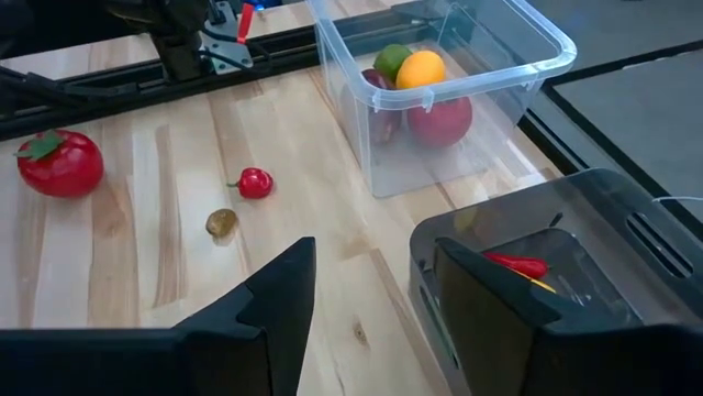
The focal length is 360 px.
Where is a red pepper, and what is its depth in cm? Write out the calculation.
Position in the image: (255, 185)
Edges: (241, 174), (268, 194)
Span in pixels = √((268 - 241)² + (194 - 174)²) = 34 px
Real span ≈ 3.4 cm
Distance = focal length · real span / span in pixels = 360 · 3.4 / 34 = 36.0 cm
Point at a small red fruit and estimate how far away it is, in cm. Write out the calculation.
Position in the image: (441, 127)
Edges: (412, 131), (471, 118)
Span in pixels = √((471 - 412)² + (131 - 118)²) = 60 px
Real span ≈ 5.2 cm
Distance = focal length · real span / span in pixels = 360 · 5.2 / 60 = 31.2 cm
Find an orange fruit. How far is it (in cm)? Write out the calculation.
Position in the image: (421, 72)
Edges: (398, 72), (443, 63)
Span in pixels = √((443 - 398)² + (72 - 63)²) = 46 px
Real span ≈ 5.6 cm
Distance = focal length · real span / span in pixels = 360 · 5.6 / 46 = 43.8 cm
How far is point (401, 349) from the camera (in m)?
0.29
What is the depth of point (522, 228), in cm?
33.0
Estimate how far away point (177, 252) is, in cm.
34.3
